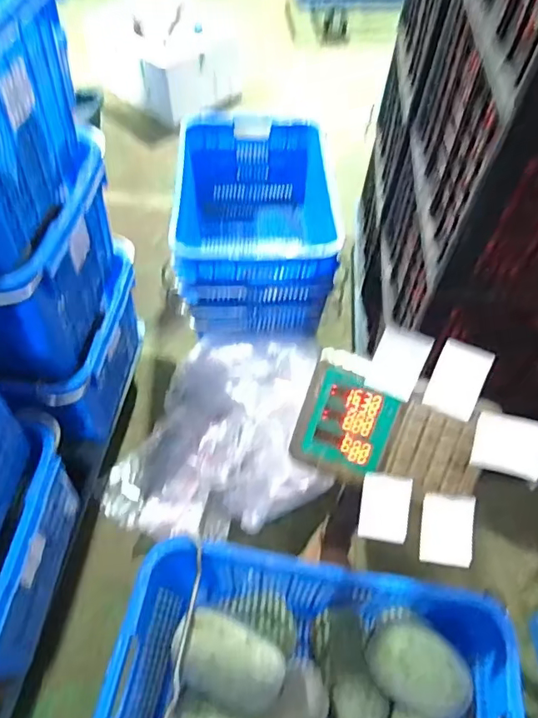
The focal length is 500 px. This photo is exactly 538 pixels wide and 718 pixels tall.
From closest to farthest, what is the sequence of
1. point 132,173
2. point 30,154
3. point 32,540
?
point 30,154
point 32,540
point 132,173

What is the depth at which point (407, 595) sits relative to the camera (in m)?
0.865

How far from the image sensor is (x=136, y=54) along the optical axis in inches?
80.56

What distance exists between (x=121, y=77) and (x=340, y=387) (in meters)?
2.016

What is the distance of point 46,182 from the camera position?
792 mm

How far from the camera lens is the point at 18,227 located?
731 mm

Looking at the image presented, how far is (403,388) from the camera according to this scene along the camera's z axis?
633mm

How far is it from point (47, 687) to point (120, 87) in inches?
84.18

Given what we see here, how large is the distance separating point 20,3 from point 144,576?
2.744ft

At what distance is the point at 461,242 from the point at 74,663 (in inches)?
44.40

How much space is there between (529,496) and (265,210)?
1140 millimetres

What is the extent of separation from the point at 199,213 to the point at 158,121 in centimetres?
65.8

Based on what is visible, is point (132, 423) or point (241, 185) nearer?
point (132, 423)

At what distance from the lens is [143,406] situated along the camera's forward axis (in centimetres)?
140.9

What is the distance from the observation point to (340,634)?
3.052 feet

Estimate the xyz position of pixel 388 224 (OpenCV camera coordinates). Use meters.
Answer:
(0.291, -0.327, 1.204)

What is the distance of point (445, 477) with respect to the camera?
0.632m

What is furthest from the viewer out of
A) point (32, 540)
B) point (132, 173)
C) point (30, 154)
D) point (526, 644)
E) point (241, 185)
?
point (132, 173)

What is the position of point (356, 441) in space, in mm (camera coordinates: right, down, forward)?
(116, 110, 658)

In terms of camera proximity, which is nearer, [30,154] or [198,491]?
[30,154]

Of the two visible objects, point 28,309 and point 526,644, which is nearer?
point 28,309

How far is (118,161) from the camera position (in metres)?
1.871

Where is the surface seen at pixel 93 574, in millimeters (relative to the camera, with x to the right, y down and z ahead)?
(-406, 498, 1147)
